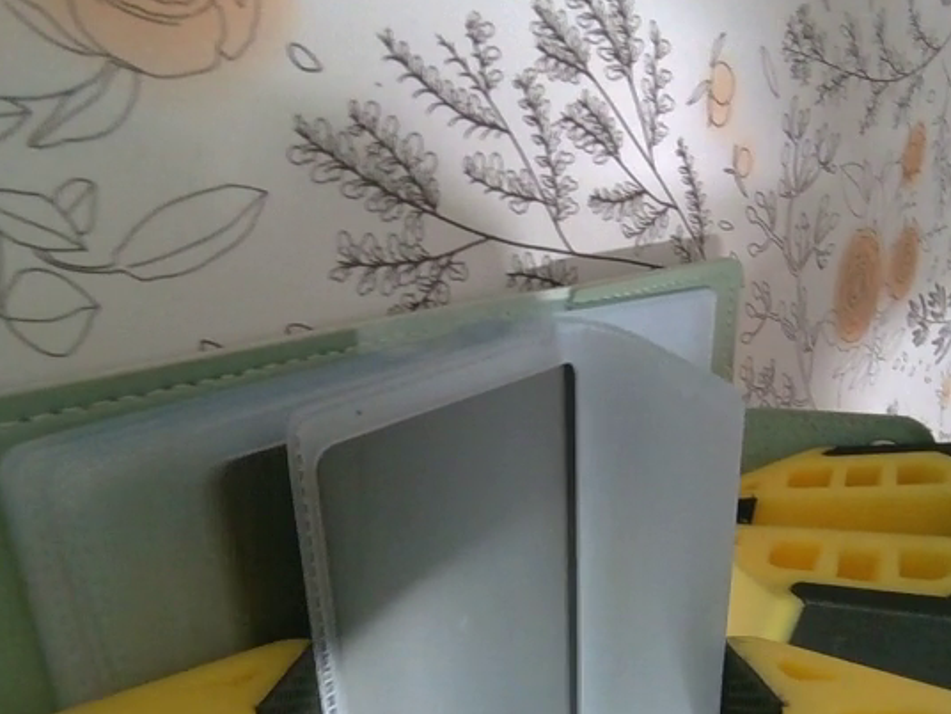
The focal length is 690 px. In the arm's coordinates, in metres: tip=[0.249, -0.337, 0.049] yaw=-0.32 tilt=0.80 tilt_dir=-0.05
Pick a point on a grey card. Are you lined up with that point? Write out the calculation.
Grey card: at (449, 595)
Going straight down, the gripper lands at: (416, 608)
Error right in the picture ≈ 0.008 m
Error up in the picture ≈ -0.001 m
Picture right, in the arm's axes = (cos(yaw), sin(yaw)) = (cos(-0.32), sin(-0.32)) = (0.949, -0.315)
Picture up, in the arm's axes = (-sin(yaw), cos(yaw)) = (0.315, 0.949)
Move = error right × picture right + error up × picture up = 0.008 × (0.949, -0.315) + (-0.001) × (0.315, 0.949) = (0.007, -0.003) m
New position = tip + move = (0.249, -0.337) + (0.007, -0.003) = (0.256, -0.340) m
Length of the move = √(0.007² + (-0.003)²) = 0.008 m
Lined up (within 0.02 m)? 0.008 < 0.02, so yes
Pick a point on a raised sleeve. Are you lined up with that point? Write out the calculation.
Raised sleeve: at (643, 524)
Going straight down, the gripper lands at: (416, 608)
Error right in the picture ≈ 0.035 m
Error up in the picture ≈ 0.008 m
Picture right, in the arm's axes = (cos(yaw), sin(yaw)) = (cos(-0.32), sin(-0.32)) = (0.949, -0.315)
Picture up, in the arm's axes = (-sin(yaw), cos(yaw)) = (0.315, 0.949)
Move = error right × picture right + error up × picture up = 0.035 × (0.949, -0.315) + 0.008 × (0.315, 0.949) = (0.036, -0.003) m
New position = tip + move = (0.249, -0.337) + (0.036, -0.003) = (0.285, -0.340) m
Length of the move = √(0.036² + (-0.003)²) = 0.036 m
Lined up (within 0.02 m)? 0.036 ≥ 0.02, so no
